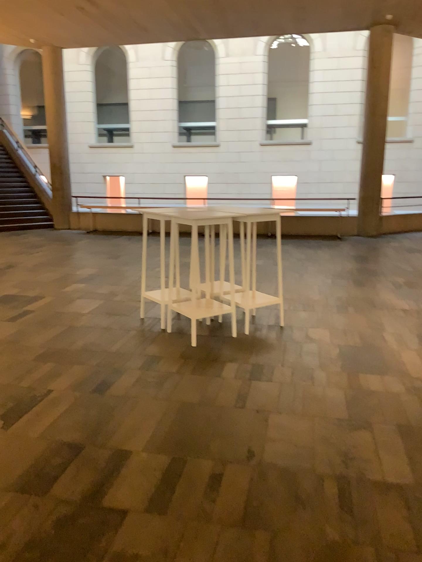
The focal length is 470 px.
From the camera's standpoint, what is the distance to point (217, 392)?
3332 mm

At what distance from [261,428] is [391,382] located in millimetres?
1253

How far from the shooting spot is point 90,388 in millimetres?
3367

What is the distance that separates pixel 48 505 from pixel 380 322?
12.2 feet

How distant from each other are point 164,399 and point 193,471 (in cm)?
83

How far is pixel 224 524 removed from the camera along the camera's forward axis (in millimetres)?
2082

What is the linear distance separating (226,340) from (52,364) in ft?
5.11

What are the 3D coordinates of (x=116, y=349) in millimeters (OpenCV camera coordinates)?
(-826, 656, 4121)

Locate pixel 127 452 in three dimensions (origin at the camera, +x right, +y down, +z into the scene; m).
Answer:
(-0.46, 0.99, 2.61)

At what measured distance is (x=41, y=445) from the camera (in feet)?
8.75

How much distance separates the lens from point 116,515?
2.13m

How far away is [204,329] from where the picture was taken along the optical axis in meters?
4.71

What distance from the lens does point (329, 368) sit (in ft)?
12.3

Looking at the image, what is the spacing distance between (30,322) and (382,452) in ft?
11.8

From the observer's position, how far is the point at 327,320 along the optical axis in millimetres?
4883

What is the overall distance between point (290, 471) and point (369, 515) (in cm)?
44

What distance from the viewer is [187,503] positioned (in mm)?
2215

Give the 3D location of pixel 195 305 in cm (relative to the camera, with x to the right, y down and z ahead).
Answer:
(-14, 29, 442)
